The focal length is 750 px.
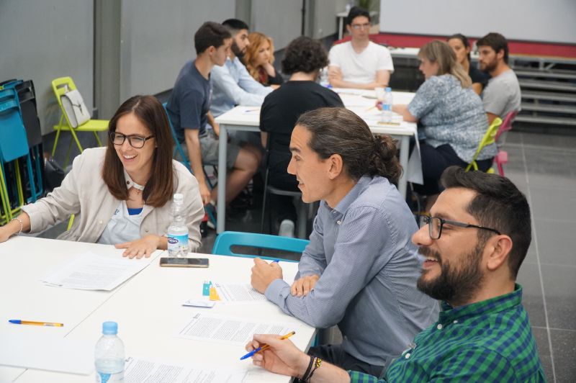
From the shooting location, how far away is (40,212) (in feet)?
10.3

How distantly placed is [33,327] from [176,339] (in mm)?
444

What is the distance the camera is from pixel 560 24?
1174cm

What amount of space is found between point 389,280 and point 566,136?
896cm

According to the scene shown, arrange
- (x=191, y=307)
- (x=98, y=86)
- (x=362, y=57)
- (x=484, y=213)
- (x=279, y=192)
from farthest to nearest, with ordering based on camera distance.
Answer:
1. (x=362, y=57)
2. (x=98, y=86)
3. (x=279, y=192)
4. (x=191, y=307)
5. (x=484, y=213)

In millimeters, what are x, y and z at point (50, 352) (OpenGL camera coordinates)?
(-665, -450, -2084)

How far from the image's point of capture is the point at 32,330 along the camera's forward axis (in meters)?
2.24

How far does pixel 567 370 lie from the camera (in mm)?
3771

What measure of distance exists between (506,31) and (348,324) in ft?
33.9

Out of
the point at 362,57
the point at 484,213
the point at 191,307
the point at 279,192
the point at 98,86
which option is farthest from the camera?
the point at 362,57

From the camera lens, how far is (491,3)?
11.8 metres

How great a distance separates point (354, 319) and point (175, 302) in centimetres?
61

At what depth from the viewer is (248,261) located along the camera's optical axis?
2.92 metres

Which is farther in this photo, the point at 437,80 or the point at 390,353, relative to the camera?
the point at 437,80

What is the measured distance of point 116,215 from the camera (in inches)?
125

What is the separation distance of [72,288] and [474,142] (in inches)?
154

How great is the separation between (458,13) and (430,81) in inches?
269

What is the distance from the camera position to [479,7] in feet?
39.1

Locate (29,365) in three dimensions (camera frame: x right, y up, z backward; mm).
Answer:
(-697, -468, -2008)

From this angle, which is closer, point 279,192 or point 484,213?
point 484,213

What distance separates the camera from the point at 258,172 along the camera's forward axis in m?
6.16

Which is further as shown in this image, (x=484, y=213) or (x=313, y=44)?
(x=313, y=44)

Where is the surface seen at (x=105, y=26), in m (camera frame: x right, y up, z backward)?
(-1.60, 1.44, -6.53)
